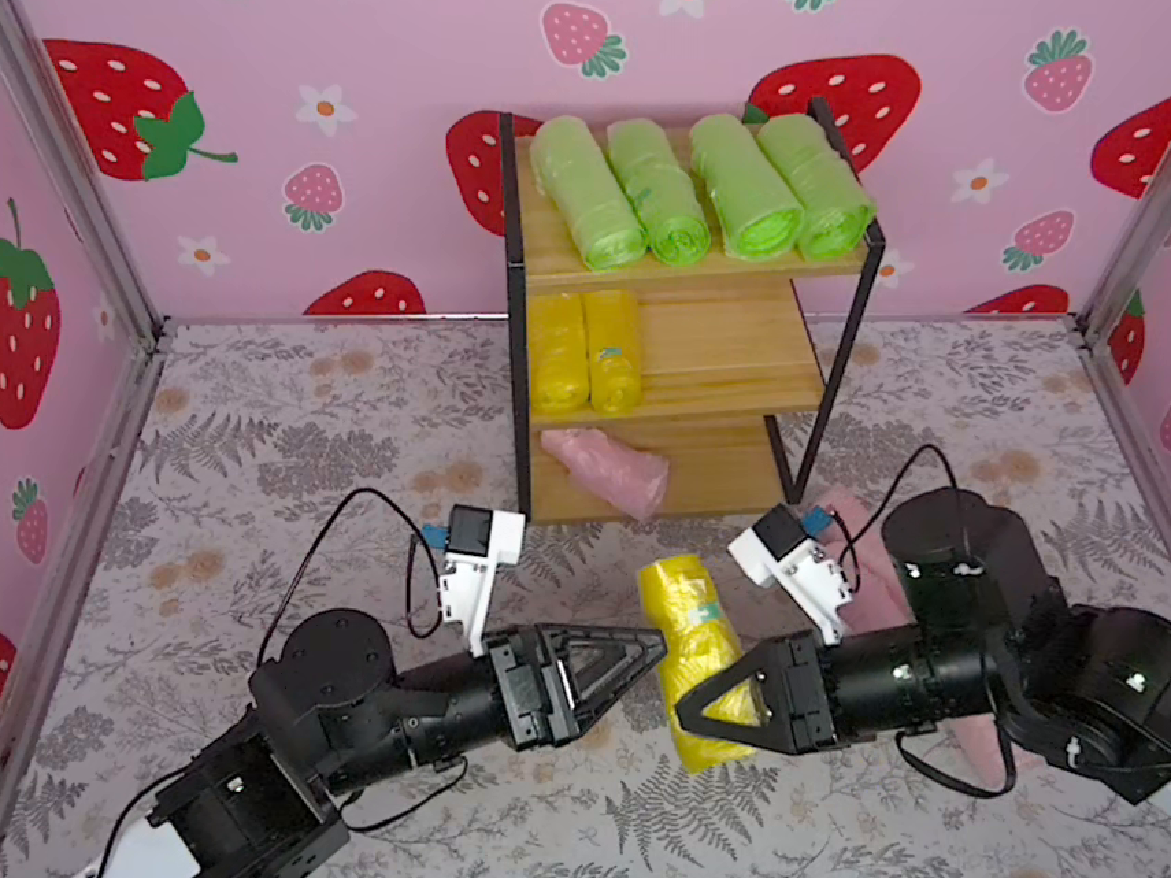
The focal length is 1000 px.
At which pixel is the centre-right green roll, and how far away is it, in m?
(830, 208), 0.772 m
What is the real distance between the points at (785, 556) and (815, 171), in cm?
34.3
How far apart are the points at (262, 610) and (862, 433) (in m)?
0.671
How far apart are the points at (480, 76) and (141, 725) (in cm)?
70.7
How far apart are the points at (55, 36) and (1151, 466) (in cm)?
126.8
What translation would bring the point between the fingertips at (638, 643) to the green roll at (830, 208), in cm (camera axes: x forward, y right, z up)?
13.9, 15.8, 30.4
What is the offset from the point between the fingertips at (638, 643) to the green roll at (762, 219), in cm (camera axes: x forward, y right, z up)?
14.9, 10.7, 29.8
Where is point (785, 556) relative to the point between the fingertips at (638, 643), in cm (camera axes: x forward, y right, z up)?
-1.7, 8.9, 5.7
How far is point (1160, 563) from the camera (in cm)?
101.8
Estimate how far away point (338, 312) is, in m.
1.249
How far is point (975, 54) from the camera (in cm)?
101.1
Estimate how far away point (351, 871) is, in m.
0.831
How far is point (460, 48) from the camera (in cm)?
99.2
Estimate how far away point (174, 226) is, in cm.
114.1
